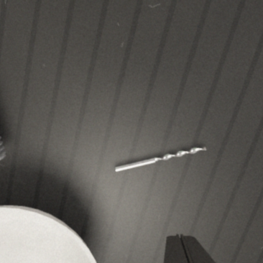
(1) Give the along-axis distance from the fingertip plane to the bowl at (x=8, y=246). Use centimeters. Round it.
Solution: 9 centimeters
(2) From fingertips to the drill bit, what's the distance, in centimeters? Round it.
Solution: 10 centimeters
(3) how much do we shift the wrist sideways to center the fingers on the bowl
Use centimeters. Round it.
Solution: 10 centimeters left
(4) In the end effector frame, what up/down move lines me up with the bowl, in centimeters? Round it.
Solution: 8 centimeters down
